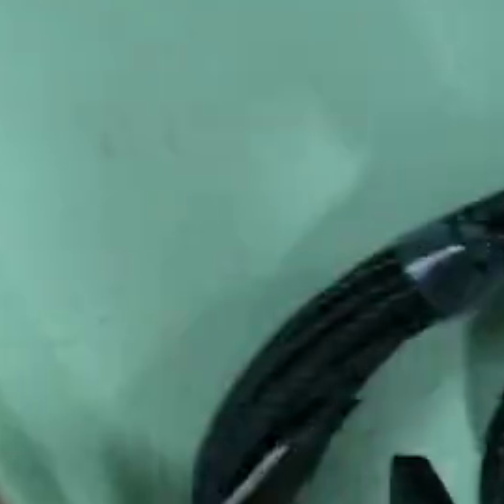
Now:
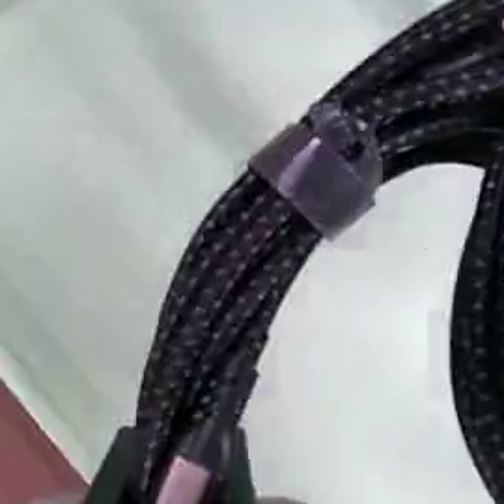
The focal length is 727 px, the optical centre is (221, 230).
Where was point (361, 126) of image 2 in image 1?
moved
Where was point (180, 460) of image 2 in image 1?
moved
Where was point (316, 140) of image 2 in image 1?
moved
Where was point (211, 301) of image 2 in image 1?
moved
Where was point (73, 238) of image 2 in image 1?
[129, 234]
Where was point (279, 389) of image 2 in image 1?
out of view
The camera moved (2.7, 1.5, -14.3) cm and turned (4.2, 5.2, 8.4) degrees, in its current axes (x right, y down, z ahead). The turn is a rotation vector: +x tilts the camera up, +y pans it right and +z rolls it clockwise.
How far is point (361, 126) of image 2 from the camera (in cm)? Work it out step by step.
Match in image 1: it moved, so can't triangulate
Depth by eye ≈ 11.8 cm
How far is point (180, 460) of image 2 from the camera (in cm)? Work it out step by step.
Match in image 1: it moved, so can't triangulate
Depth by eye ≈ 12.5 cm
